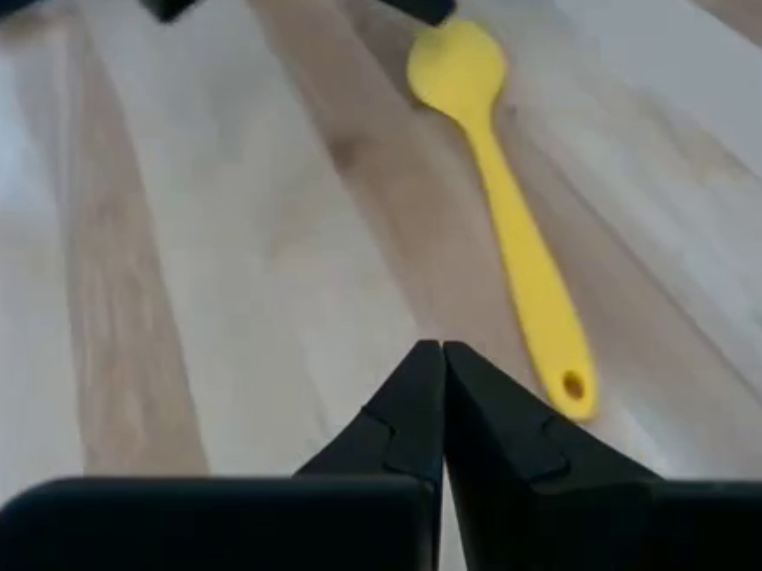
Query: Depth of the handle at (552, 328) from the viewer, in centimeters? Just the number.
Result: 18.7
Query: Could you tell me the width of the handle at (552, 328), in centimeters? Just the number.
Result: 1.8
